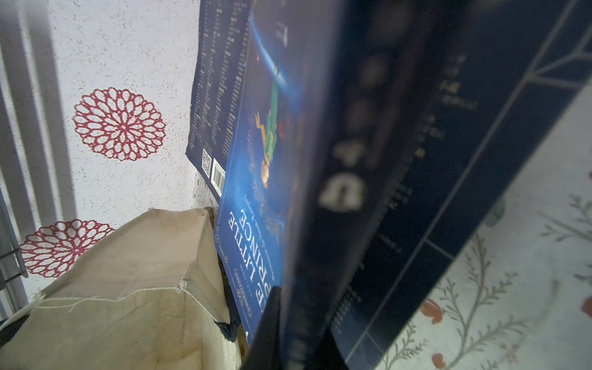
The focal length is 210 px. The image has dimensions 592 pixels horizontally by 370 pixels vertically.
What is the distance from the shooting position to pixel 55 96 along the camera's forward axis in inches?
16.36

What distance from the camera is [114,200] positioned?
1.880 feet

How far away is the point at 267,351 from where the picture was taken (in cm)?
6.1

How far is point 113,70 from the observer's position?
1.439 ft

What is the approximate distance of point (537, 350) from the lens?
8.9 centimetres

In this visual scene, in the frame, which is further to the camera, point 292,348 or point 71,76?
point 71,76

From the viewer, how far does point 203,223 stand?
0.387 meters

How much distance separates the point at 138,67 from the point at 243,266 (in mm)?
519

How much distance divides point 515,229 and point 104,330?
527 millimetres

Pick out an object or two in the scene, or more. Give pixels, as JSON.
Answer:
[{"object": "dark navy book", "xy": [400, 160]}]

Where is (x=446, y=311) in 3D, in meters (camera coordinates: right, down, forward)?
(0.085, 0.067, 0.114)

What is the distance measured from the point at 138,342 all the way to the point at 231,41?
0.526 m

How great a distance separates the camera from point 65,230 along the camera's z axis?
0.547m

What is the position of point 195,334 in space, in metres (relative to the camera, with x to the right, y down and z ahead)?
(-0.223, 0.327, 0.472)

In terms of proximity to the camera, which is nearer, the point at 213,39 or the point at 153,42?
the point at 213,39

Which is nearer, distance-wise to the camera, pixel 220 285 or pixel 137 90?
pixel 220 285

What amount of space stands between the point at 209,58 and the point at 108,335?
447 mm

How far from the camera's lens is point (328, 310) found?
0.080 meters
